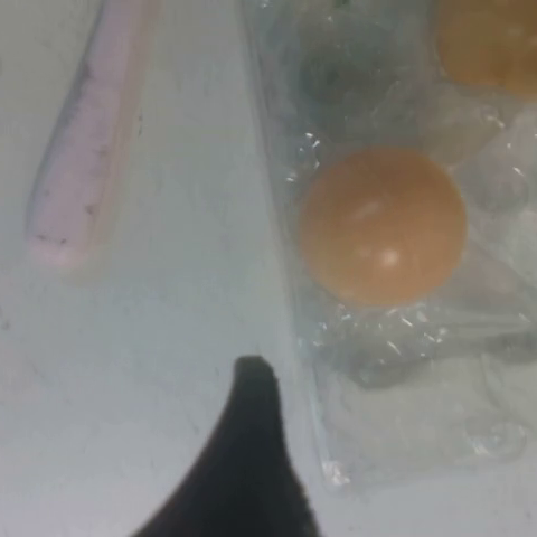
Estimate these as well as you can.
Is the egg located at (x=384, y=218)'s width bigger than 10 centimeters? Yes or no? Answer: No
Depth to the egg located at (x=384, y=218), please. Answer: 17.2 centimeters.
